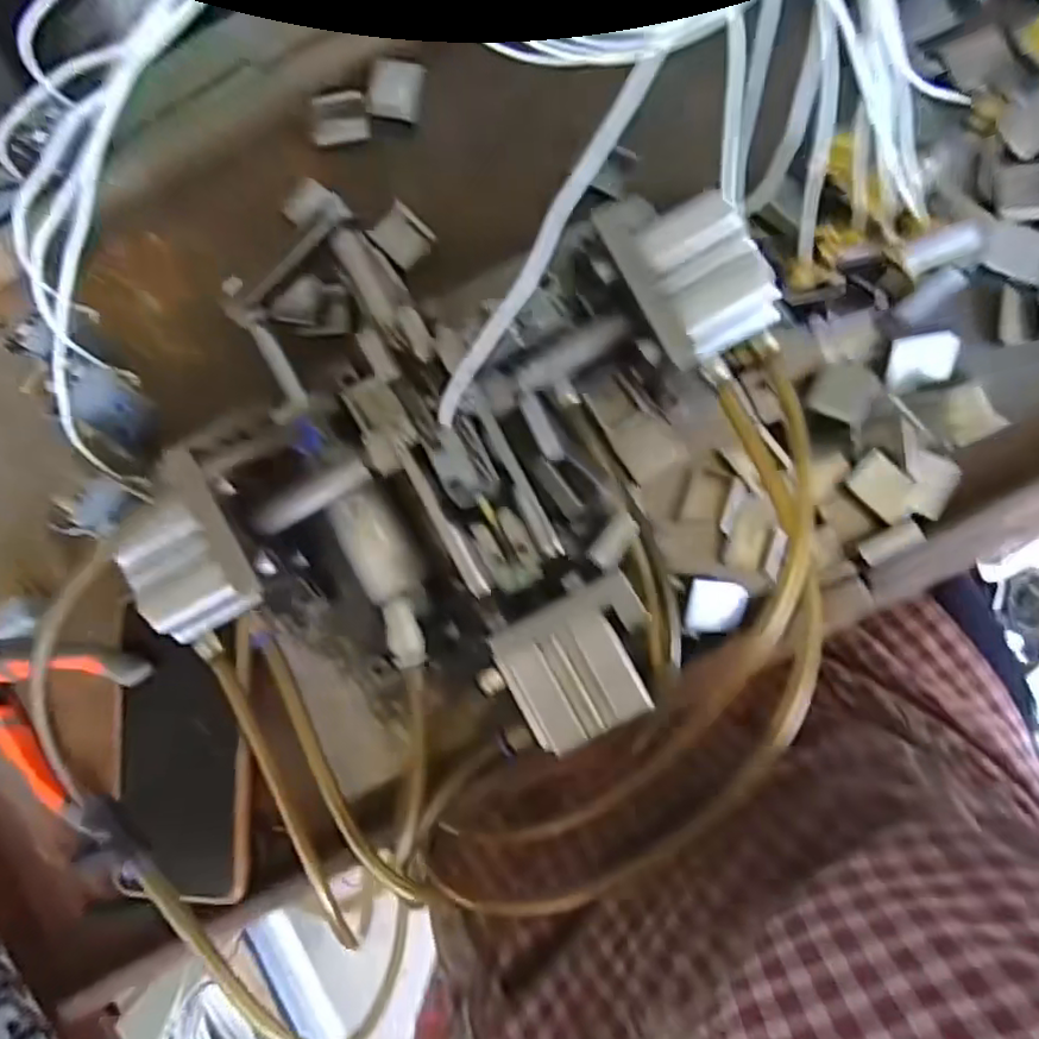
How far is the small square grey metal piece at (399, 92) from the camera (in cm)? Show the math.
Edges: (399, 59), (390, 120)
True span ≈ 3.4 cm
Span in the image = √((399 - 390)² + (120 - 59)²) = 62 px
Focal length ≈ 690 px
Depth = focal length × true span / span in the image = 690 × 3.4 / 62 = 37.8 cm
